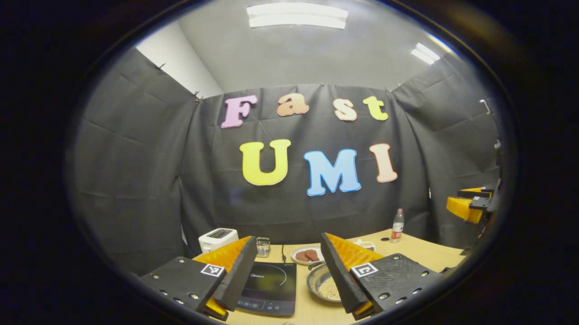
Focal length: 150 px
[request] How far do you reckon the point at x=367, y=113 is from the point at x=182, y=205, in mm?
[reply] 1748mm
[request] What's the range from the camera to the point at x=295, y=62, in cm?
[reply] 184.5cm
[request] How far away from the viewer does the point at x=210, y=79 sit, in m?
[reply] 1.867m
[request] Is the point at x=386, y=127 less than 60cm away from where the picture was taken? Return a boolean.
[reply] false
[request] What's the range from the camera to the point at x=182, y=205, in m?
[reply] 0.847m
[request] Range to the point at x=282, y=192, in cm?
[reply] 94.0cm
